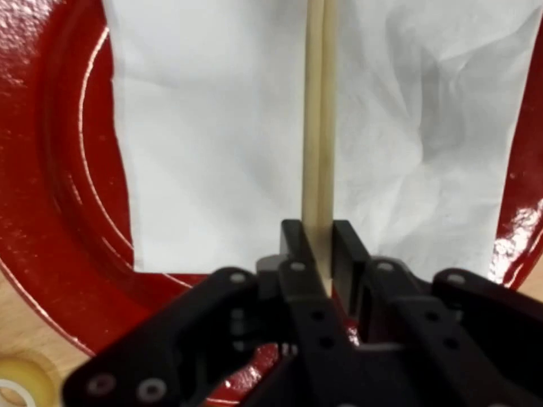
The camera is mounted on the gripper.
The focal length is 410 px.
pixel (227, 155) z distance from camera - 188 mm
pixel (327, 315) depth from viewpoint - 97 mm
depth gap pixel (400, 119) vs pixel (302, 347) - 90 mm
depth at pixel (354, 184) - 189 mm
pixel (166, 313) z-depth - 101 mm
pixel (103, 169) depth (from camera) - 192 mm
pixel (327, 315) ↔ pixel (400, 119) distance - 108 mm
